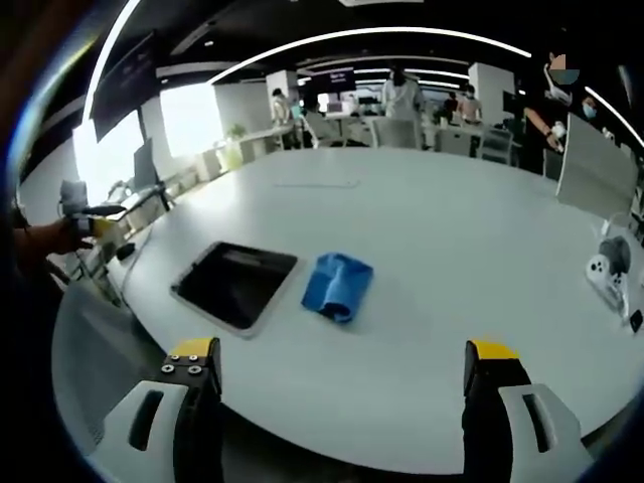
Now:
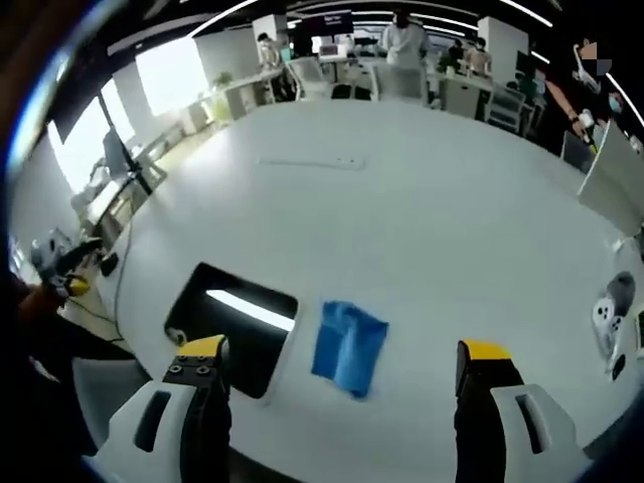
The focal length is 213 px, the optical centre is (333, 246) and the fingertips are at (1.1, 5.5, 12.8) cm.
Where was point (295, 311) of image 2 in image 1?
[293, 265]
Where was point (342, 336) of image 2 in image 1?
[332, 278]
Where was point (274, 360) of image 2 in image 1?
[268, 299]
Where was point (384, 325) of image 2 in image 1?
[370, 269]
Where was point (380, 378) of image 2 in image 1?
[366, 312]
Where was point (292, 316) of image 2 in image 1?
[289, 268]
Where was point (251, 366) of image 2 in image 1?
[245, 305]
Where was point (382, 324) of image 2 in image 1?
[368, 267]
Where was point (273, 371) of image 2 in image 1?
[265, 307]
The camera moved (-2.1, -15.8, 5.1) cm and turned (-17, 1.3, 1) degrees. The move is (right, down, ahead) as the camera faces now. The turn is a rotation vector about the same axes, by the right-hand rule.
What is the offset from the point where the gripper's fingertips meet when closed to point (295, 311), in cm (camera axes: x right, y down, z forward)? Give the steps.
Match in image 1: (293, 265)
Lens distortion: small
Corrected for the turn = (293, 265) rotated by (17, -1.3, -1) degrees = (287, 202)
Disparity in y = 202 - 311 = -109 px
Pixels from centre = 202 - 246 = -44 px
Depth = (focal length × move down - pixels from centre × move ahead) / disparity = (213 × (-15.8) - (-44) × 5.1) / (-109) = (-3365.4 - (-224.4)) / (-109) = -3141 / (-109) = 28.8 cm
Right of the camera ≈ -5.4 cm
Down from the camera ≈ 9.2 cm
Offset = (right, down, depth) - fingertips = (-5.4, 9.2, 28.8) - (1.1, 5.5, 12.8) = (-6.5, 3.7, 16.0) cm
Would closing now pinch that exact spot? no
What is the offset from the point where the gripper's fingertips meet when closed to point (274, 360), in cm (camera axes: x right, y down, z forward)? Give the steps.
Match in image 1: (268, 299)
Lens distortion: too large to triangulate
Depth ≈ 24.0 cm
Right of the camera ≈ -7.7 cm
Down from the camera ≈ 14.8 cm
Offset = (right, down, depth) - fingertips = (-7.7, 14.8, 24.0) - (1.1, 5.5, 12.8) = (-8.8, 9.3, 11.2) cm
Would closing now pinch that exact spot? no
